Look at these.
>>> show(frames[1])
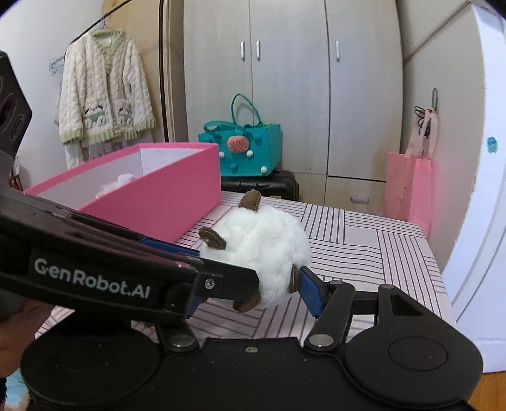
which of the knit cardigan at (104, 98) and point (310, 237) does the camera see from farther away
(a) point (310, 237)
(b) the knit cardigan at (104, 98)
b
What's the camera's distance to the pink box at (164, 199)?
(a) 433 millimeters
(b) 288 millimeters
b
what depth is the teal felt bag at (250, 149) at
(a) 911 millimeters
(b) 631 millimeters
a
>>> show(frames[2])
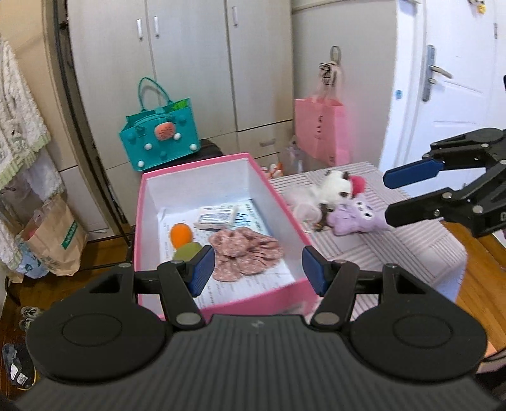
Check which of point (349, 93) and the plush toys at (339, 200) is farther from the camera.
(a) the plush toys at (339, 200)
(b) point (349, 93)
b
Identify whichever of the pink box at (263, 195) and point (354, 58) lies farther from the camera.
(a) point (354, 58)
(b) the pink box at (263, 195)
a
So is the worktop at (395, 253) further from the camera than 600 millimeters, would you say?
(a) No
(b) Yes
a
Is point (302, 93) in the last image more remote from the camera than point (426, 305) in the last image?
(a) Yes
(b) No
a
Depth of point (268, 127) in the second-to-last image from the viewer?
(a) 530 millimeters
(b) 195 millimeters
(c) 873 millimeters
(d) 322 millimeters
c
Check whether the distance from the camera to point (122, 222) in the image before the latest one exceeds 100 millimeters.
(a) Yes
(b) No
a
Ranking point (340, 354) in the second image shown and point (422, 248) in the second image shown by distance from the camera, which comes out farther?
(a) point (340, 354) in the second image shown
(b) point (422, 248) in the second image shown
b
